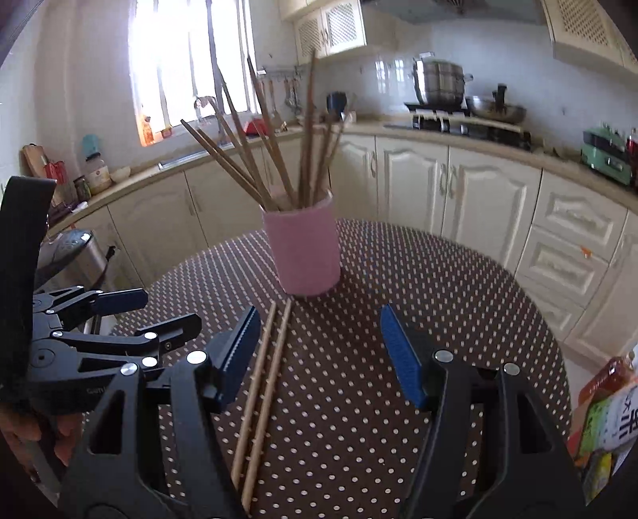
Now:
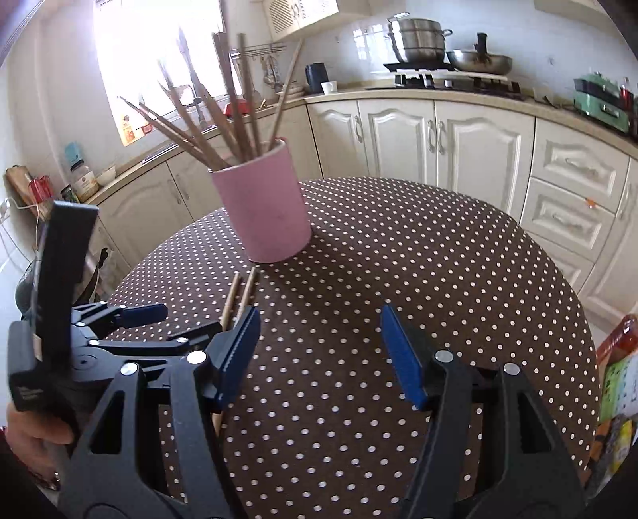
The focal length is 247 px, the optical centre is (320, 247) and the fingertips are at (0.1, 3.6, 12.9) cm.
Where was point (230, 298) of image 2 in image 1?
[268, 324]
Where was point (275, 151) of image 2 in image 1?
[326, 203]
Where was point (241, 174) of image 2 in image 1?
[292, 219]
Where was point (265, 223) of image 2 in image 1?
[307, 263]
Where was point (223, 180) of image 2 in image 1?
[275, 221]
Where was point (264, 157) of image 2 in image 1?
[317, 207]
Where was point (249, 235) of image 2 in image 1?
[288, 271]
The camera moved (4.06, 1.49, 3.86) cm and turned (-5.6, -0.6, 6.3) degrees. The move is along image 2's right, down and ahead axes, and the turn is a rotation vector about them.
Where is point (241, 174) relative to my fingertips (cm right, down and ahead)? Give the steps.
Match in image 1: (292, 219)
Lens distortion: too large to triangulate
Depth ≈ 19.2 cm
Right of the camera ≈ -6.6 cm
Down from the camera ≈ -6.0 cm
Offset = (right, down, depth) - fingertips = (-6.6, -6.0, 19.2) - (0.1, 3.6, 12.9) = (-6.7, -9.6, 6.3) cm
Between the fingers? no
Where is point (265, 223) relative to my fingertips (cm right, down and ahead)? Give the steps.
Match in image 1: (307, 263)
Lens distortion: small
Corrected for the turn = (307, 263) rotated by (5.6, 0.6, -6.3) degrees = (310, 240)
Shift in x = 310 - 265 = 45 px
Pixels from centre = 310 - 320 = -10 px
Depth = (focal length × move right - pixels from centre × move ahead) / shift = (247 × 4.06 - (-10) × 3.86) / 45 = (1002.82 - (-38.6)) / 45 = 1041.42 / 45 = 23.1 cm
Right of the camera = (x - centre x) × depth / focal length = (265 - 320) × 23.1 / 247 = -5.1 cm
Down from the camera = (y - centre y) × depth / focal length = (223 - 247) × 23.1 / 247 = -2.2 cm
Offset = (right, down, depth) - fingertips = (-5.1, -2.2, 23.1) - (0.1, 3.6, 12.9) = (-5.2, -5.8, 10.2) cm
Between the fingers? no
